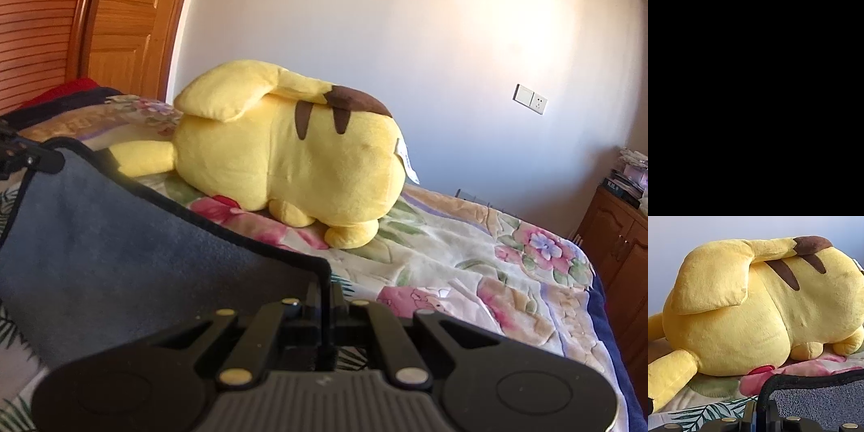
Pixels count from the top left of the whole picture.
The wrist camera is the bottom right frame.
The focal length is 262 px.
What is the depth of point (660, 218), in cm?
117.8
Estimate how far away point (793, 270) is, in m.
0.432
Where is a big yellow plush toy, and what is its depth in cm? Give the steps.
Pixel: (760, 314)
Edge pixels: (707, 242), (746, 373)
Apparent size = √((746 − 707)² + (373 − 242)²) = 137 px
Physical size ≈ 22.2 cm
Depth = focal length × physical size / apparent size = 262 × 22.2 / 137 = 42.5 cm
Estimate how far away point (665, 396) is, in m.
0.342
